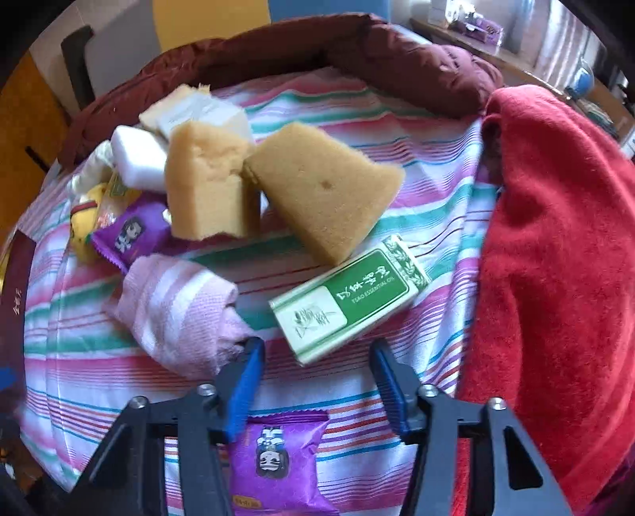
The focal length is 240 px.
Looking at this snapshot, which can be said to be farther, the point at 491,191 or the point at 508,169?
the point at 491,191

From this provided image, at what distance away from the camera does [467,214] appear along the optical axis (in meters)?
0.153

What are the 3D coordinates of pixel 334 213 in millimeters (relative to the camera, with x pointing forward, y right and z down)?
(108, 8, -29)

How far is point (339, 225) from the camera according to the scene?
10.8 cm

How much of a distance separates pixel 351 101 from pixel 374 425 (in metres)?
0.288

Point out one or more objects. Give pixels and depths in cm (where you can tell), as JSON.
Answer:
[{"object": "striped bedcover", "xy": [416, 139], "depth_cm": 18.5}, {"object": "red blanket", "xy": [555, 238]}, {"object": "purple snack packet", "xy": [274, 460], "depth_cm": 8.2}, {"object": "white block", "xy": [139, 159], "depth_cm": 11.6}, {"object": "rolled pink cloth", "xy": [178, 313], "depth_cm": 9.8}]

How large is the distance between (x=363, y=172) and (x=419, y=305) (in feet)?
0.254

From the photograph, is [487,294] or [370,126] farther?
[370,126]

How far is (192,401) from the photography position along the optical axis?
67 mm

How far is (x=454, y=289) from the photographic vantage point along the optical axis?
0.122 m

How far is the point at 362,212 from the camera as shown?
107 millimetres

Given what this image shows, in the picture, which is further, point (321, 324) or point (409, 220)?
point (409, 220)

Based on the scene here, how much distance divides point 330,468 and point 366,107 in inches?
11.90

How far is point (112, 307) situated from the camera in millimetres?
142

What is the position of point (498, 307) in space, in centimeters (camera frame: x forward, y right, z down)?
(10.4, 9.8, 1.5)

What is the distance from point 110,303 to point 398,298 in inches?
8.13

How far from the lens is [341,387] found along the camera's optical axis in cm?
11.9

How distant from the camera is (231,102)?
0.227 meters
